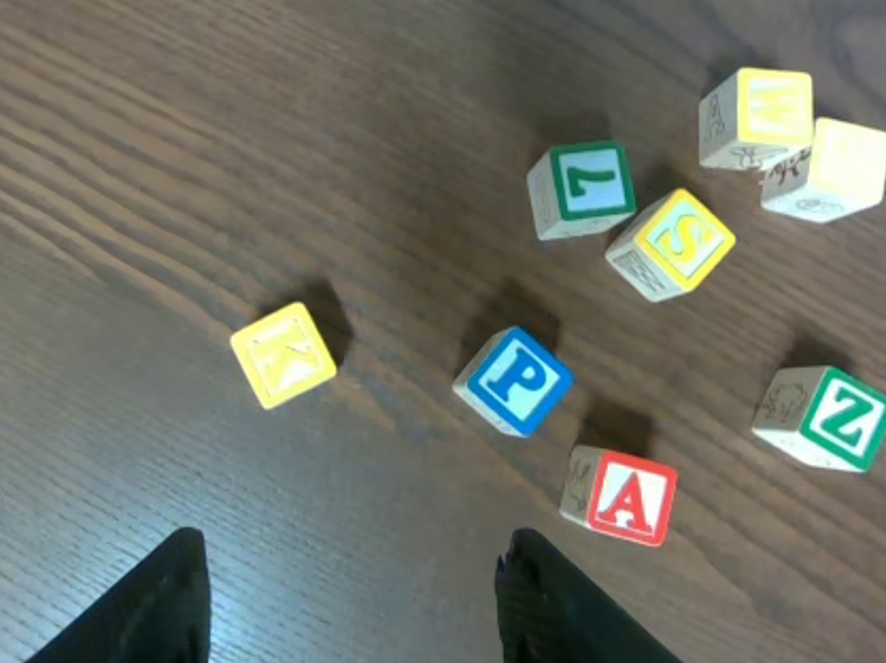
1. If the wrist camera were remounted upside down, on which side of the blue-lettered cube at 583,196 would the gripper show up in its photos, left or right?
right
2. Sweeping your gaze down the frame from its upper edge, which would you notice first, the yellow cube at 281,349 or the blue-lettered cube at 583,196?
the blue-lettered cube
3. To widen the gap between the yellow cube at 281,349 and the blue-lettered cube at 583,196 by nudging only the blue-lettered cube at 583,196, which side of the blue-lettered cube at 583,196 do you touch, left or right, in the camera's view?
left
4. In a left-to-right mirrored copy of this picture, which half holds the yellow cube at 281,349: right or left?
right
